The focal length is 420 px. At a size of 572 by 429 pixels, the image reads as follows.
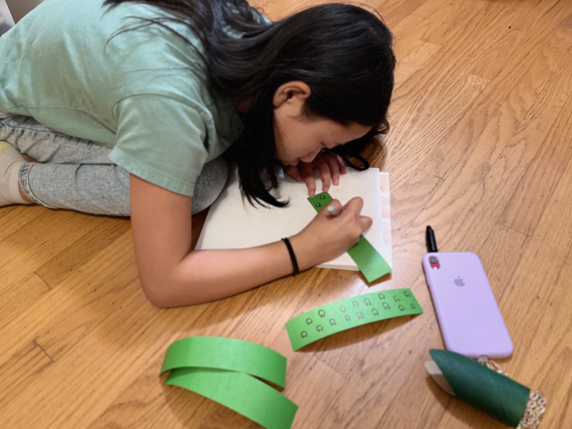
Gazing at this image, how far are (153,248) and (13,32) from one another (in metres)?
0.52

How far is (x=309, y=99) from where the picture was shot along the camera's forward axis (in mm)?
624

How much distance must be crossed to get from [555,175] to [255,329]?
0.72 meters

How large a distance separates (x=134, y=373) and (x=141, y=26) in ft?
1.72

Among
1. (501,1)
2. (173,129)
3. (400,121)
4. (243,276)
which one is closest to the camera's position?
(173,129)

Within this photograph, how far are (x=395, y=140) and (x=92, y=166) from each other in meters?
0.66

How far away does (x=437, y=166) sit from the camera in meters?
0.93

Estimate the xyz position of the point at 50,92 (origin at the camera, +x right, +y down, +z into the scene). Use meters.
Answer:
(-0.41, -0.21, 0.74)

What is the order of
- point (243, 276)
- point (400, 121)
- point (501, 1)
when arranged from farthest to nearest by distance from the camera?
point (501, 1) → point (400, 121) → point (243, 276)

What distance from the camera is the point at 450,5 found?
4.72 feet

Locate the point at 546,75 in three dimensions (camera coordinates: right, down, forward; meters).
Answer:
(0.71, -0.38, 1.15)

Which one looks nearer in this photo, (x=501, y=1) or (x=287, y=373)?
(x=287, y=373)

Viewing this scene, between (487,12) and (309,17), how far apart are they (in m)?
1.11

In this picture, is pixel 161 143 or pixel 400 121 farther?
pixel 400 121

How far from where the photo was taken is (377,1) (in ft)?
4.84

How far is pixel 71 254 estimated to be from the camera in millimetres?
797

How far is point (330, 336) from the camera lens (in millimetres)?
668

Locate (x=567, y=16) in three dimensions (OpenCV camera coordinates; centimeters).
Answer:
(93, -65, 138)

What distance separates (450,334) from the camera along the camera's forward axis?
65cm

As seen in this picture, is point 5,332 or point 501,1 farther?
point 501,1

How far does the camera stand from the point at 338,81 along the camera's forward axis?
0.59 metres

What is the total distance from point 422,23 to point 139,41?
105cm

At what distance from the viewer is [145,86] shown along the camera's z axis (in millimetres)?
587
